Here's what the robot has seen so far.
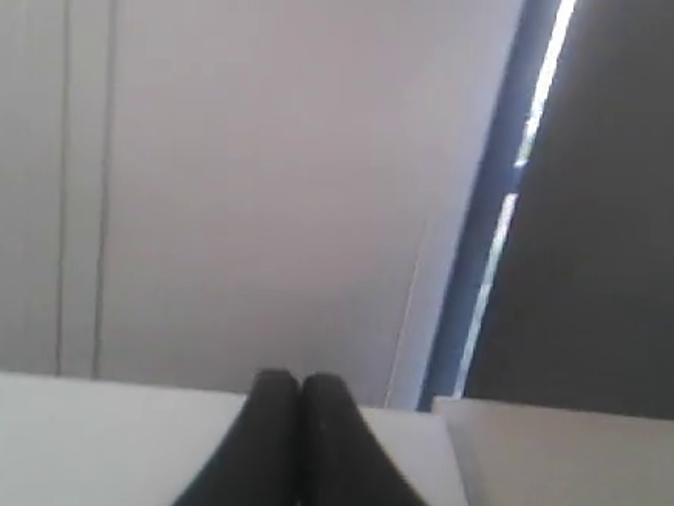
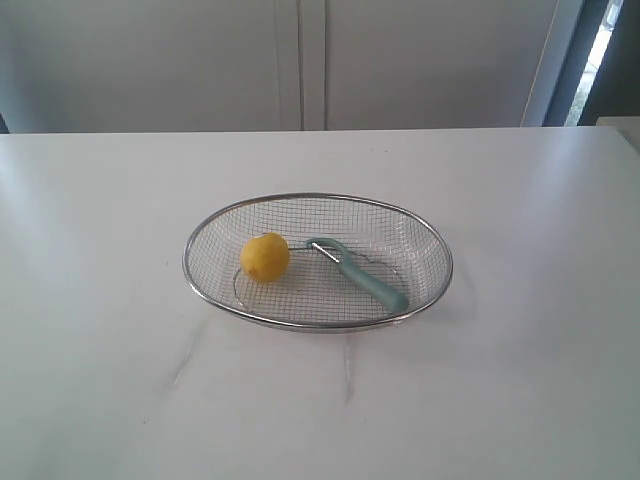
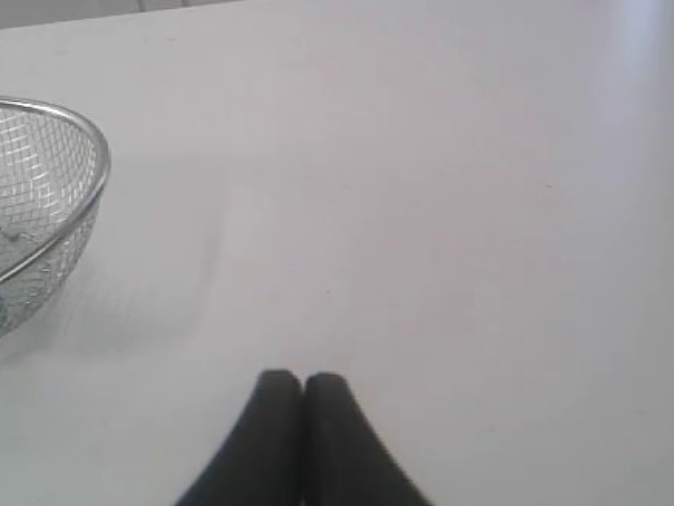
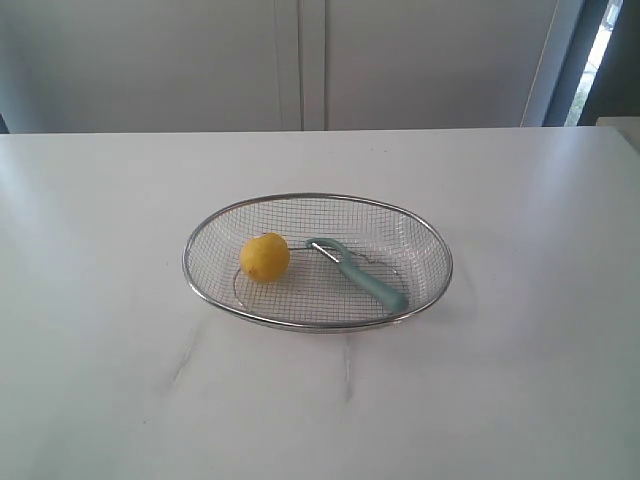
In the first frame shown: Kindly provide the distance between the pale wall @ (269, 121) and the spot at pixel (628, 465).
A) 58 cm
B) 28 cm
A) 58 cm
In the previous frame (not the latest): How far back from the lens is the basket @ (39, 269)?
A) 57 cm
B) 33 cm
B) 33 cm
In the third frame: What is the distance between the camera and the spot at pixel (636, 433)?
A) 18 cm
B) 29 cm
B) 29 cm
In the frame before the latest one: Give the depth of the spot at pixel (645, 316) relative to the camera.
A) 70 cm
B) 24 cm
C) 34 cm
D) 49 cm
C) 34 cm
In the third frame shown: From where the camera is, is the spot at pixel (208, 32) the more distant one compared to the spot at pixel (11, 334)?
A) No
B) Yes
B) Yes
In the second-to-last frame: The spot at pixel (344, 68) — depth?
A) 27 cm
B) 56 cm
B) 56 cm
